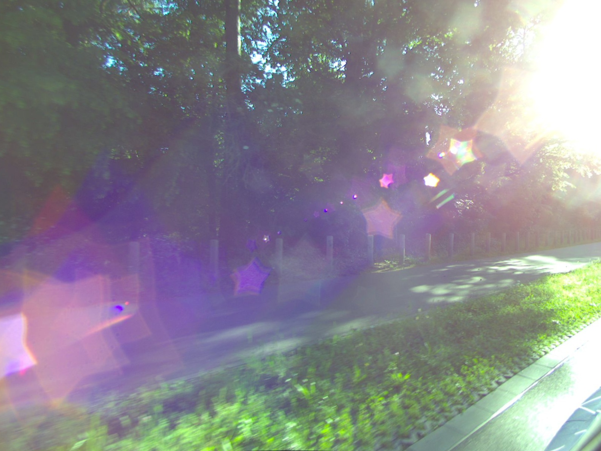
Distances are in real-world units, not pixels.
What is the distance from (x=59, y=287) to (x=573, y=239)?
28775 mm

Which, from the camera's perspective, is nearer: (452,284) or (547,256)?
(452,284)

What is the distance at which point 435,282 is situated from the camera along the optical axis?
341 inches

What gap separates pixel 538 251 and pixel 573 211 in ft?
89.3

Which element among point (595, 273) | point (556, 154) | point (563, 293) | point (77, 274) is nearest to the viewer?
point (77, 274)

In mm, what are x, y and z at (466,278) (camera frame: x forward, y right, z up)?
(9385, 4113, -1259)

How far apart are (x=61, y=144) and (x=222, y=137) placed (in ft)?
11.2

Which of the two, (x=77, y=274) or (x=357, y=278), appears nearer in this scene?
(x=77, y=274)

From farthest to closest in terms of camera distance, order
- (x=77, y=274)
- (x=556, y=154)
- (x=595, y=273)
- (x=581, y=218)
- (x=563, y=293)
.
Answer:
(x=581, y=218)
(x=556, y=154)
(x=595, y=273)
(x=563, y=293)
(x=77, y=274)

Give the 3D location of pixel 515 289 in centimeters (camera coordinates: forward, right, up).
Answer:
(728, 412, -119)

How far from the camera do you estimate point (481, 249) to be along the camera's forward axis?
52.7 ft

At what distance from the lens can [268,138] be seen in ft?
25.4

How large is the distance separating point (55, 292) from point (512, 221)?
84.3ft

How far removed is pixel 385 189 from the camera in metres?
15.0

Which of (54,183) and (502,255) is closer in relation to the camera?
(54,183)

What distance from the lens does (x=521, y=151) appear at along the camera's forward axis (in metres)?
17.4

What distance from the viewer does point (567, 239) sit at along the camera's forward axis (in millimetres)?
23951

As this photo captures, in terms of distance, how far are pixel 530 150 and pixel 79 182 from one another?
18.6m

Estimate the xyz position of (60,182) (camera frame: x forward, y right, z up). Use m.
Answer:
(6.44, -4.22, 0.73)

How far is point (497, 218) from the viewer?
24222mm

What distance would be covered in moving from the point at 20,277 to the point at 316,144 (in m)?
9.44

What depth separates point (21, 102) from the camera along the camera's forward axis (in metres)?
4.56

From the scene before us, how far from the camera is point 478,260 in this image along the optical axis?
13.0 m
